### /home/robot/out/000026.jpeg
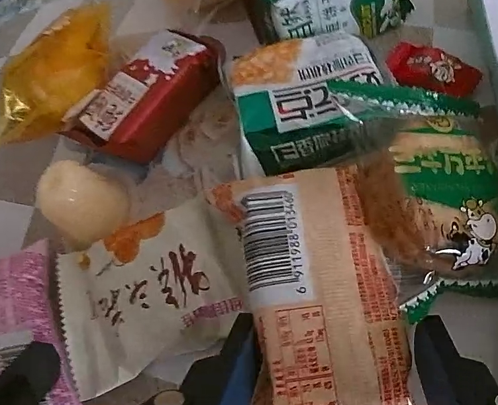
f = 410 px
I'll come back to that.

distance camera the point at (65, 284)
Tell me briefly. Roughly 16.7 centimetres from the viewpoint.
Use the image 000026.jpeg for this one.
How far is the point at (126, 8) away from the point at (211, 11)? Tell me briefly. ~7.9 centimetres
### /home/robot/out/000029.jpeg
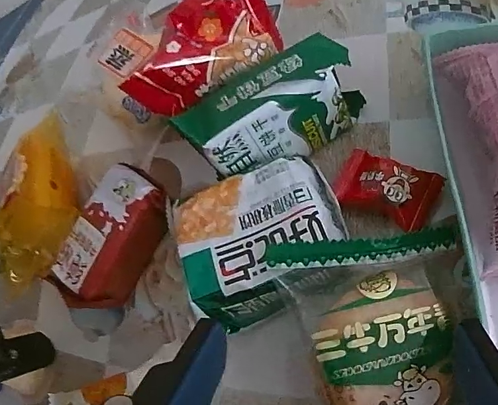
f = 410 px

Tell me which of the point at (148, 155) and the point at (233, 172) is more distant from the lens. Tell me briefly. The point at (148, 155), I'd say.
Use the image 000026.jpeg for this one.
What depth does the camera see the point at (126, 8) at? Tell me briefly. Approximately 26.1 centimetres.
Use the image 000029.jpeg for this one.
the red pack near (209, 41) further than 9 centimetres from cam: yes
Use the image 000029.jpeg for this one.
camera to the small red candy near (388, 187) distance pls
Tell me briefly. 14.7 centimetres from the camera.
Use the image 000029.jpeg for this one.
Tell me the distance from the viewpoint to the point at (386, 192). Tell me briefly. About 14.7 centimetres.
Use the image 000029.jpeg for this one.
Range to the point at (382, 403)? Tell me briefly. 10.3 centimetres, roughly.
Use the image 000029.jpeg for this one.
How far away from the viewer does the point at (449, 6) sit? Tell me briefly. Around 19.5 centimetres.
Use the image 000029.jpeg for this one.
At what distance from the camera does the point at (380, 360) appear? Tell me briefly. Estimated at 10.8 centimetres.
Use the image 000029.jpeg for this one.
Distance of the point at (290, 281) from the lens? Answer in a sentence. Its depth is about 13.5 centimetres.
